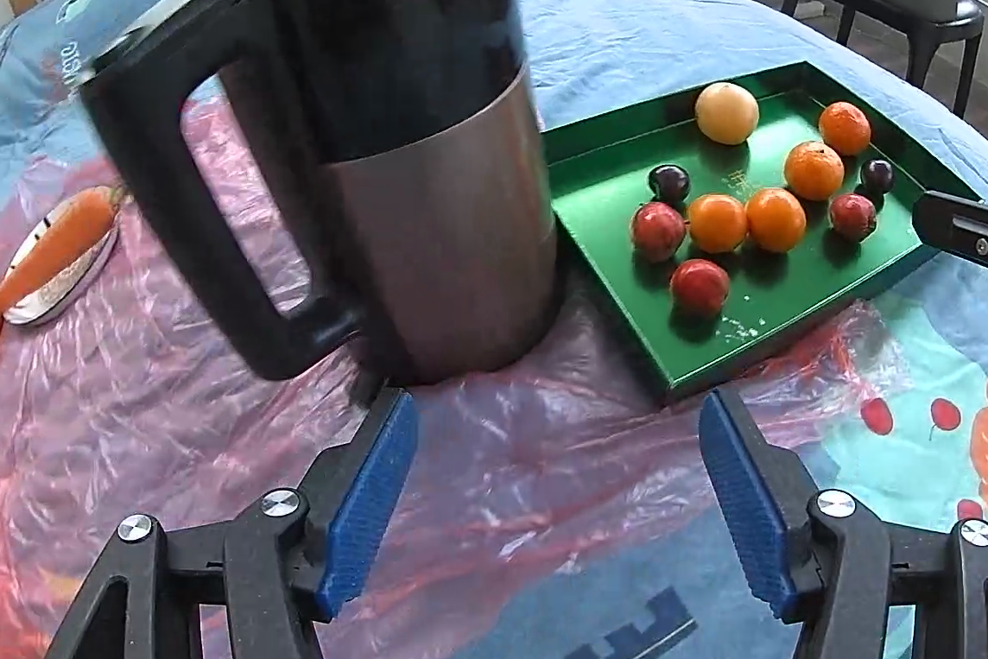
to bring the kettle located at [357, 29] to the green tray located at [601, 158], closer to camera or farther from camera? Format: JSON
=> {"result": "farther"}
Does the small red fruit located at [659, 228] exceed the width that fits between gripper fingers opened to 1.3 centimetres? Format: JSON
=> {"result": true}
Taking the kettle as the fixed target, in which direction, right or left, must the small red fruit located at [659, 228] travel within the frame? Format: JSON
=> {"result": "left"}
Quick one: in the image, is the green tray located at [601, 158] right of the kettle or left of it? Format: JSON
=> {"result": "right"}
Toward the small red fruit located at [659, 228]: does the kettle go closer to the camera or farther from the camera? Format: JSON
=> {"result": "farther"}
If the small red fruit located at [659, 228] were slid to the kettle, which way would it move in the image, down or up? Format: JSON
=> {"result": "up"}
